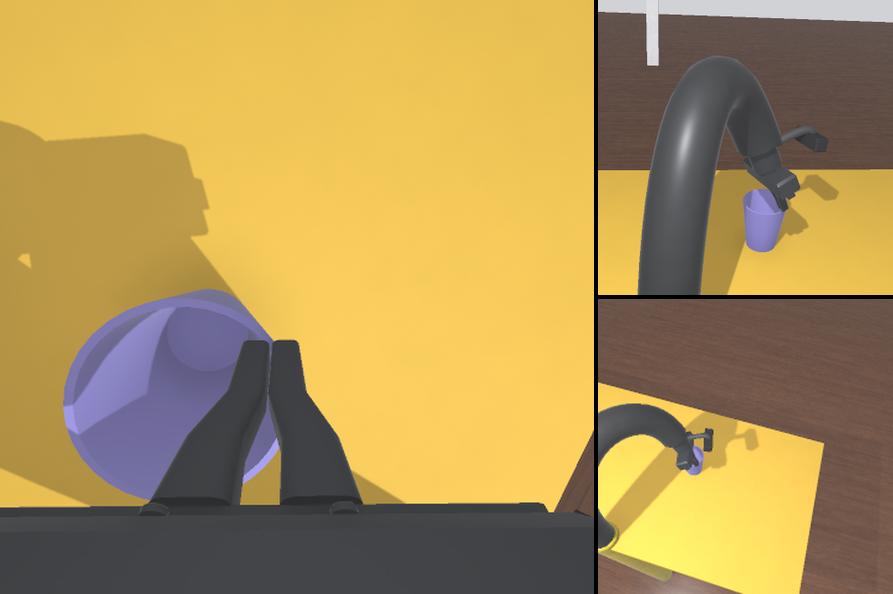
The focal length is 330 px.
Depth of point 454,205 from the viewer? 0.22 metres
I'm trying to figure out how much farther back the cup at 157,386 is than point 188,305. Any idea? 0.06 metres
Find the depth of point 201,74. 0.18 metres
